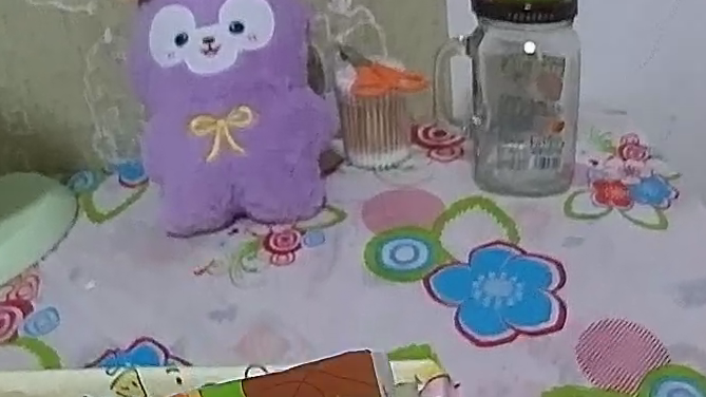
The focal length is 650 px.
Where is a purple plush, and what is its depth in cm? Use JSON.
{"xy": [227, 83], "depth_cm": 42.1}
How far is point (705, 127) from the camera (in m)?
0.54
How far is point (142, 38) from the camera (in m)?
0.44
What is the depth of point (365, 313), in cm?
36.9
